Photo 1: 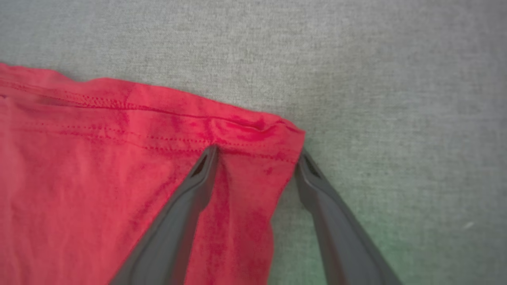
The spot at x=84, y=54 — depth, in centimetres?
14.8 cm
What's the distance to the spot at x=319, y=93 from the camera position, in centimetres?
11.3 cm
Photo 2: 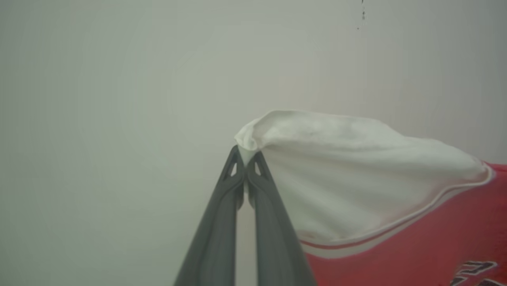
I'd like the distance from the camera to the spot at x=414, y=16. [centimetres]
34.5 cm
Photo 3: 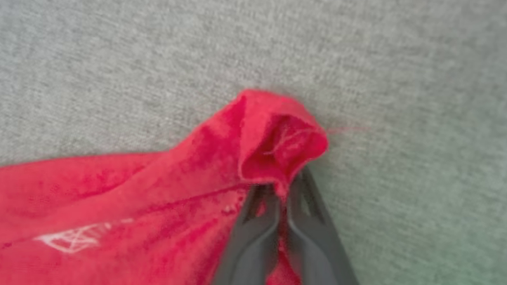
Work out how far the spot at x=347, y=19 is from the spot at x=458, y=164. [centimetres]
5.0 cm
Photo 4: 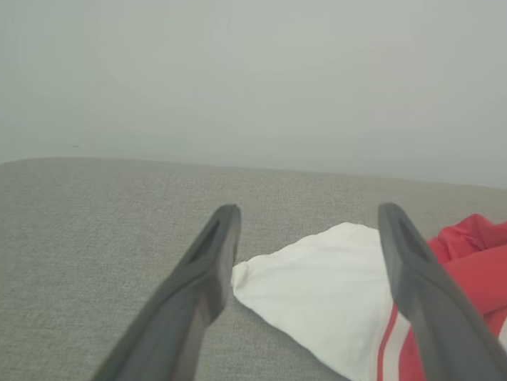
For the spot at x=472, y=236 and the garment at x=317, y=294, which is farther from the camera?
the spot at x=472, y=236
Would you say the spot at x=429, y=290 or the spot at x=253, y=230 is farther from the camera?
the spot at x=253, y=230
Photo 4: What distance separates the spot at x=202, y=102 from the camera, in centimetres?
59.3 cm
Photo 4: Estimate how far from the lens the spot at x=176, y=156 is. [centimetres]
64.7 cm
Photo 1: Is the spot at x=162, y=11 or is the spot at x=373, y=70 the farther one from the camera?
the spot at x=162, y=11
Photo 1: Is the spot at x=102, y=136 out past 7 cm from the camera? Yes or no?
yes
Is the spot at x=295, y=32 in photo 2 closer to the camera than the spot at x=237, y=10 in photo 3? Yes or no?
no
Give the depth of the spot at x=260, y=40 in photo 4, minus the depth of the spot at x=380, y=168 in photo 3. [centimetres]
43.8 cm
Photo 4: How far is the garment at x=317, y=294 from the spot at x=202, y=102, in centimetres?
43.6 cm
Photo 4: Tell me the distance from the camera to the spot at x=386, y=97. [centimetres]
54.4 cm
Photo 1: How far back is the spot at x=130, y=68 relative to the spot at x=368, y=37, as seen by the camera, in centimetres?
3.1 cm
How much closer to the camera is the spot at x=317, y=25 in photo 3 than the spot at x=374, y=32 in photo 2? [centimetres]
24.8 cm
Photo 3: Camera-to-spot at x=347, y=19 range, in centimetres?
9.4 cm
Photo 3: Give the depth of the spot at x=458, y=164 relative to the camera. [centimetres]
8.7 cm
